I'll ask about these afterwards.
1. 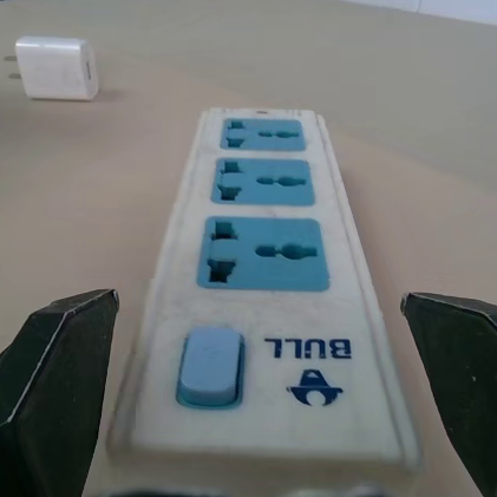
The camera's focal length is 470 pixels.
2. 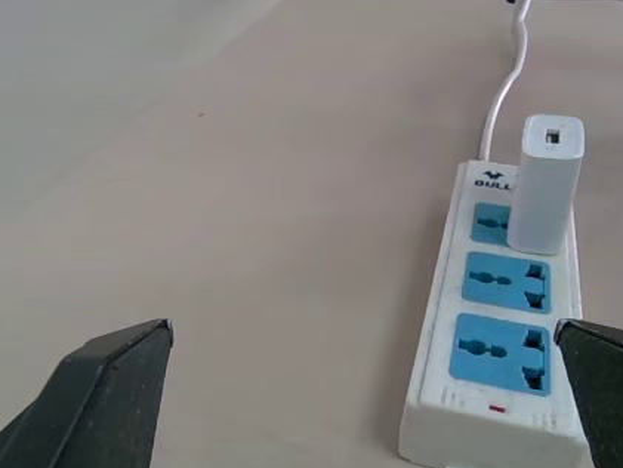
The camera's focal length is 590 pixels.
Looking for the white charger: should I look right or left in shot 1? Left.
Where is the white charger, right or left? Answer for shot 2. Right.
